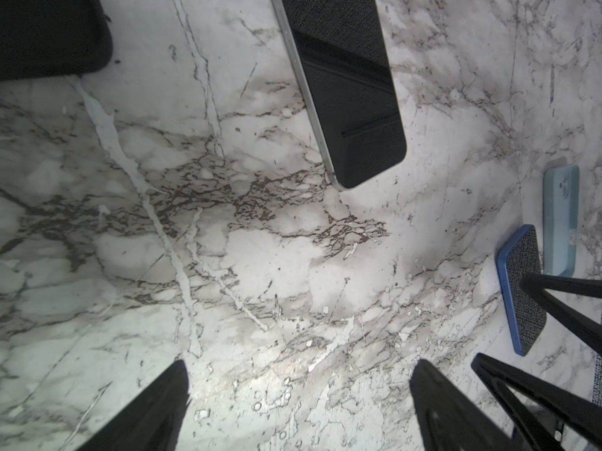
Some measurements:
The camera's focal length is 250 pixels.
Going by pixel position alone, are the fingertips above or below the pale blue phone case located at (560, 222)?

Below

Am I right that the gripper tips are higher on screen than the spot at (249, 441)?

Yes

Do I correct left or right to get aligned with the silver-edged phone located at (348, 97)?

Right

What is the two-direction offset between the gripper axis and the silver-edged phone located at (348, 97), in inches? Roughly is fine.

Right: 1 in; up: 3 in

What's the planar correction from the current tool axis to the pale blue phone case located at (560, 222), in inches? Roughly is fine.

Right: 14 in; down: 2 in

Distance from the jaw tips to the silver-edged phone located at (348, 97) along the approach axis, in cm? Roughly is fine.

12 cm

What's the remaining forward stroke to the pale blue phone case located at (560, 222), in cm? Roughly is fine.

25 cm

